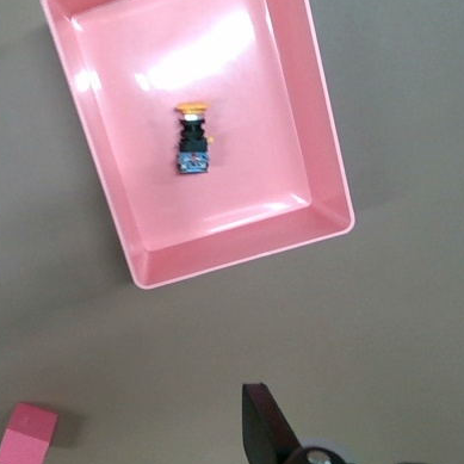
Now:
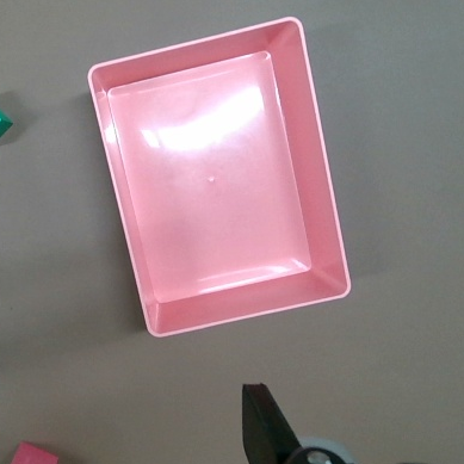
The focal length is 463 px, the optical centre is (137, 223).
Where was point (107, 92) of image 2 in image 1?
[70, 20]
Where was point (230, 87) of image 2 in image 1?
[212, 3]
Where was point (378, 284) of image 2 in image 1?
[385, 216]
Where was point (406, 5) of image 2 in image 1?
out of view
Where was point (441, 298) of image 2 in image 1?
[454, 226]
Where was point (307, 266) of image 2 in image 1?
[306, 201]
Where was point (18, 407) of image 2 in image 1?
[10, 368]
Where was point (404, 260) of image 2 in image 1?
[413, 188]
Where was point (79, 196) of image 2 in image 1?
[51, 142]
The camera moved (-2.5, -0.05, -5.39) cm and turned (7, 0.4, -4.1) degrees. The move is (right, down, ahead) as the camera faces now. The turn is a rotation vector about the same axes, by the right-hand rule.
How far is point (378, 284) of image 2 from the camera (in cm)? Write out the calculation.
In image 1: (385, 216)
Lens distortion: small
With the camera's turn undone = (385, 216) rotated by (-7, -0.4, 4.1) degrees = (381, 290)
Parallax in y = 290 - 284 = 6 px, too small to triangulate
Depth by eye ~ 63.1 cm
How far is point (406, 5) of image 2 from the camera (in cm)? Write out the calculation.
In image 1: out of view, so can't triangulate
Depth by eye ~ 58.5 cm
